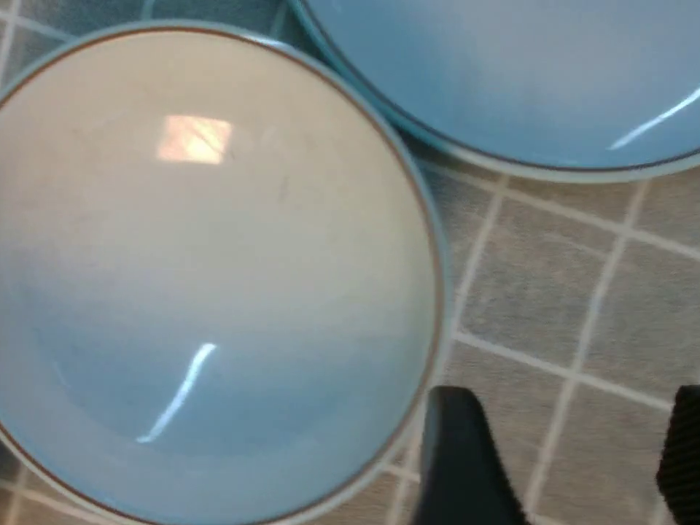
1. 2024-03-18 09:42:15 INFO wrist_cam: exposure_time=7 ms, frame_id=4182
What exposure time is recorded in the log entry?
7 ms
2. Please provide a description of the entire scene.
Two round, glossy dishes in pale blue and whitish tones, each with a thin brown line near the rim, rest on a surface with a grey-brown tile pattern and light grid lines. One dish is fully or nearly fully in view on the left, while the other is cut off by the top edge. Two dark gripper fingers extend into the view from the lower right.
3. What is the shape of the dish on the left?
The dish on the left is round.
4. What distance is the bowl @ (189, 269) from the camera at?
About 19.8cm
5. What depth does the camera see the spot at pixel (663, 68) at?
About 19.3cm
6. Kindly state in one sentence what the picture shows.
The picture shows two shiny, pale blue dishes on a tile-patterned surface, with dark gripper fingers visible at the edge.
